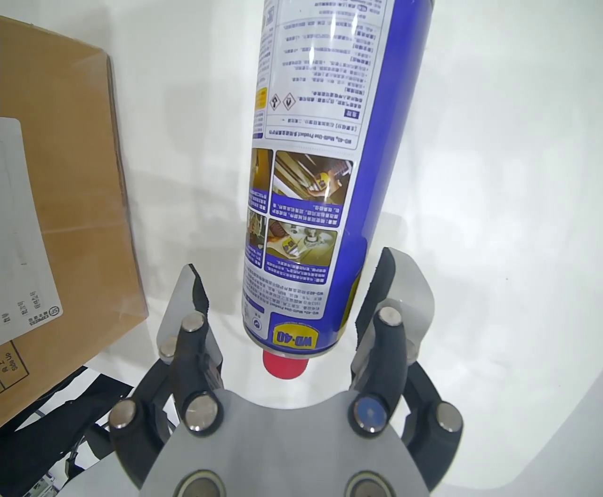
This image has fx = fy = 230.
<question>Along the viewing direction, how far away is the blue spray can at (310,155)?</question>
<answer>0.084 m</answer>
<question>Tell me how far into the scene the surface at (296,134) sits, measured from the camera.</question>
<answer>0.083 m</answer>
<question>If you measured from the camera, would the surface at (481,242) or the surface at (516,400) be closer?</question>
<answer>the surface at (481,242)</answer>
<question>Which is the more faraway one, the surface at (127,84) or the surface at (437,89)?</question>
<answer>the surface at (127,84)</answer>
<question>At what distance from the camera does the surface at (186,174) appear?</question>
<answer>0.174 m</answer>
<question>I'd like the distance from the camera to the surface at (195,257).</question>
<answer>0.198 m</answer>
